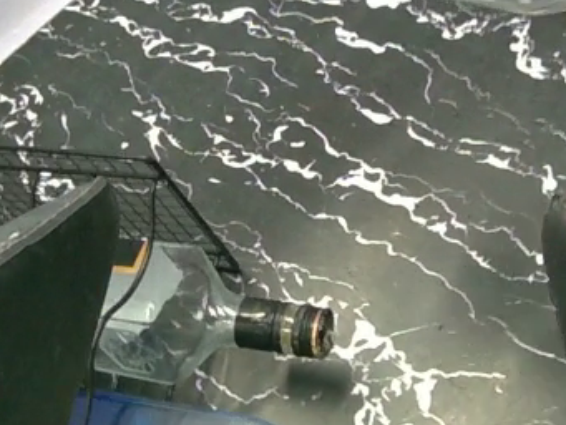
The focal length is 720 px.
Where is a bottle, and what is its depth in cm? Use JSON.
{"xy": [185, 317], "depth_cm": 41.4}
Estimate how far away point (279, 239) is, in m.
0.509
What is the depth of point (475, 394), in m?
0.418
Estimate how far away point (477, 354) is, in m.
0.432
